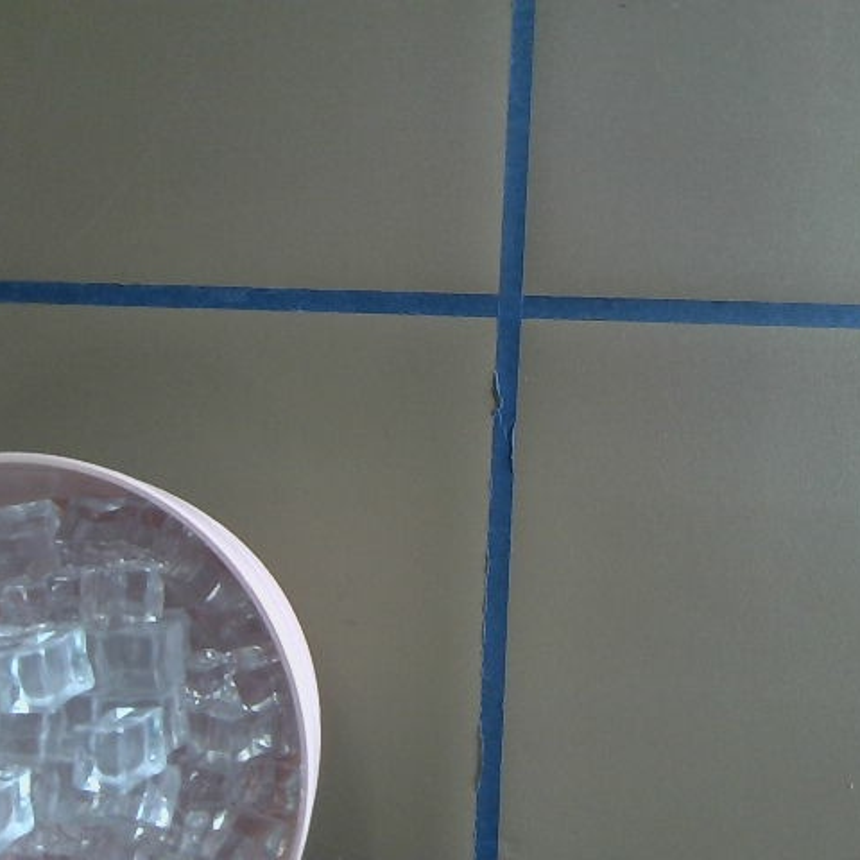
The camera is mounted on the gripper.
The ice at (122, 751): how wide? (Unit: cm) Just the number.
3.3
